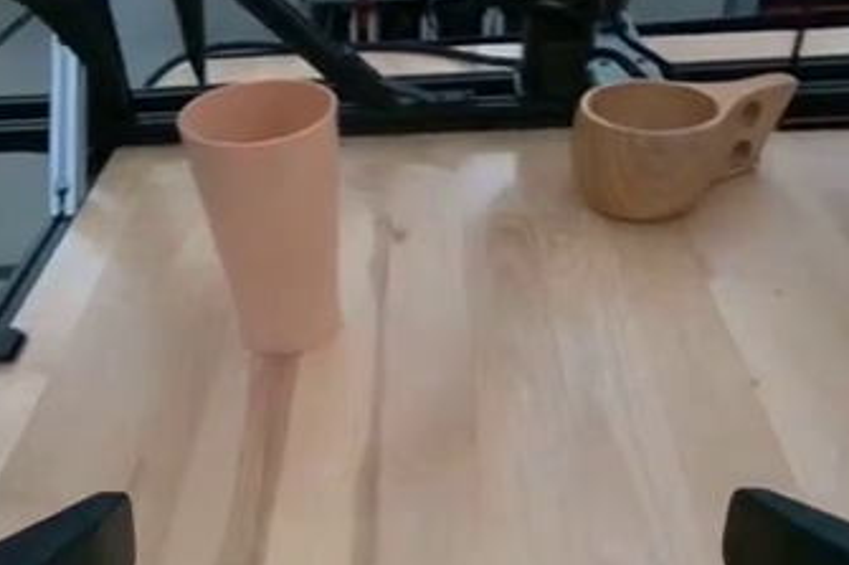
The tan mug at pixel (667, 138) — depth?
487 millimeters or so.

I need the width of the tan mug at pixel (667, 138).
I'd say 83 millimeters.

